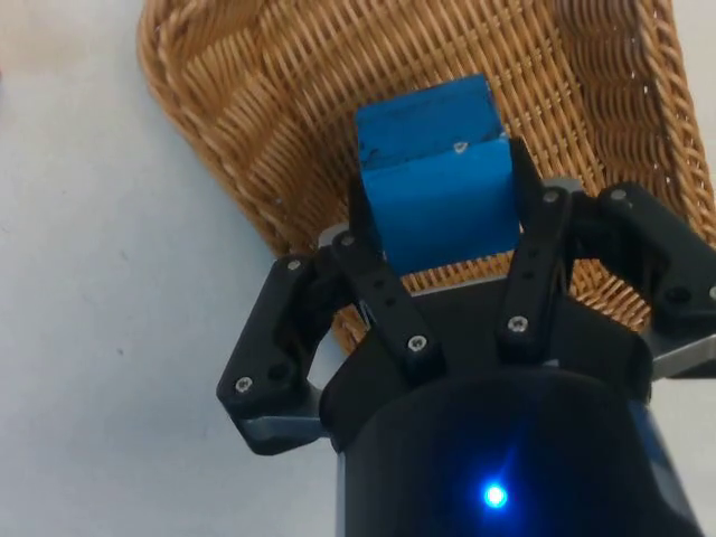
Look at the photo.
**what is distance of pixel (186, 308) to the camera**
The camera is 39.4 centimetres from pixel (186, 308).

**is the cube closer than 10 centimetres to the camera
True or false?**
false

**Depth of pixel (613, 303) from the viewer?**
It's about 40.3 centimetres away.

